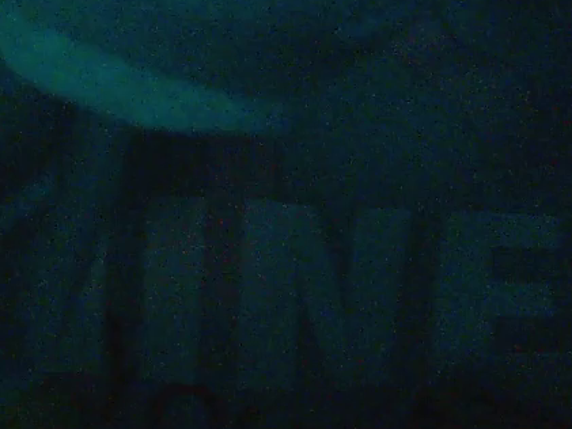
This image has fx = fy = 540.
<question>Straight-line distance, the shirt near (150, 97) to the surface at (527, 312)? Roughly is fine.</question>
<answer>77mm.</answer>
<question>Depth of the shirt near (150, 97) from the viewer? Roughly is fine.</question>
<answer>89mm.</answer>
<question>How far from the camera would you say the surface at (87, 365) is? Roughly is fine.</question>
<answer>89mm.</answer>
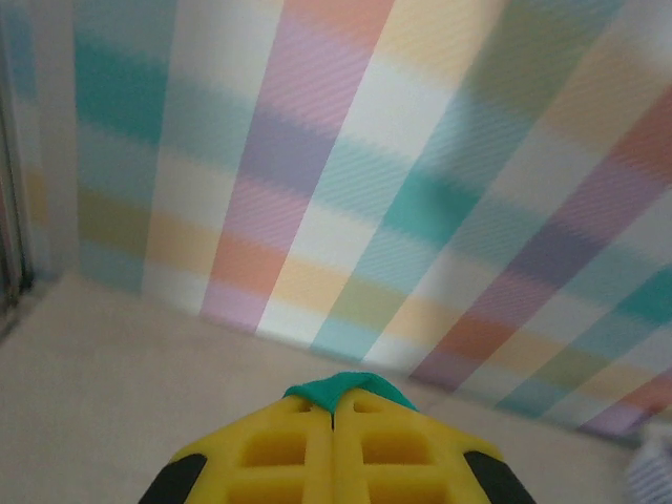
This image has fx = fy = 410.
<question>Straight-line distance, the surface at (288, 210) to the plaid wall near (368, 158)? Roughly is fine.</question>
<answer>114mm.</answer>
<question>Depth of the plaid wall near (368, 158) from the viewer? Roughly is fine.</question>
<answer>437mm.</answer>
<question>How far from the camera would you say the surface at (173, 141) is? Roughly is fine.</question>
<answer>438mm.</answer>
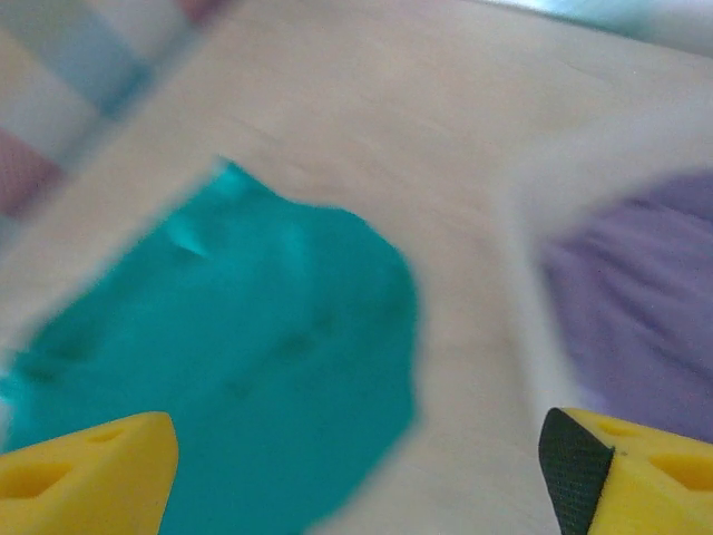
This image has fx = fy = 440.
<question>Straight-line distance, the surface at (64, 361) to the t-shirt near (246, 357)? Roughly is fine.</question>
<answer>191mm.</answer>
<question>Depth of the t-shirt near (246, 357) from the viewer? Roughly is fine.</question>
<answer>334mm.</answer>
<question>How far from the camera would you say the surface at (94, 198) is? Roughly is fine.</question>
<answer>492mm.</answer>
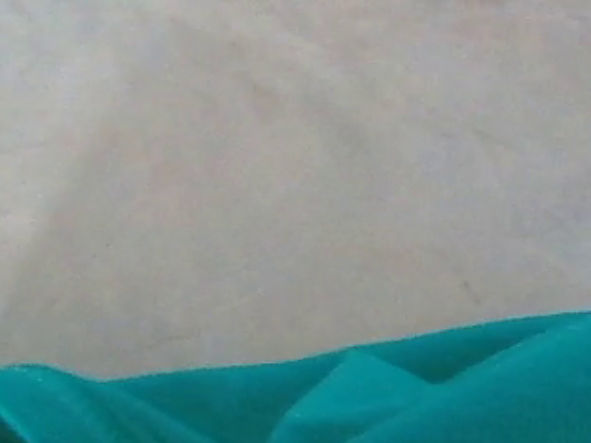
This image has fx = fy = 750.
<question>Straight-line distance, the surface at (319, 99) to the surface at (61, 322)? Roughly is fine.</question>
<answer>104mm.</answer>
<question>Depth of the surface at (184, 195) from the viewer? Roughly is fine.</question>
<answer>182mm.</answer>
<question>How far from the camera would you say the surface at (546, 114) is? Roughly is fine.</question>
<answer>289mm.</answer>
